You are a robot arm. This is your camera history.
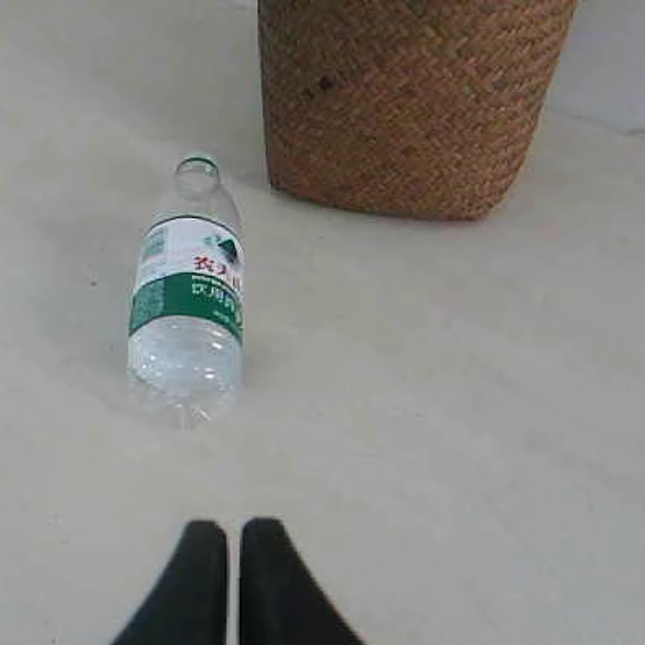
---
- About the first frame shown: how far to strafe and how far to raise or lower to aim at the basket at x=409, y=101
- Right 10.7cm / up 4.7cm.
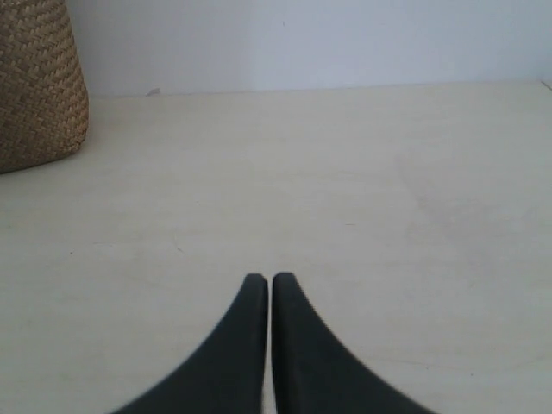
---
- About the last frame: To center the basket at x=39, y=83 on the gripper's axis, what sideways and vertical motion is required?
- Left 24.8cm / up 1.8cm.
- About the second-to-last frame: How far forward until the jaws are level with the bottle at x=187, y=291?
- 30.2cm.
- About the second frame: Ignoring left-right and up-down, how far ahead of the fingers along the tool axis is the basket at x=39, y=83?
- 37.2cm.
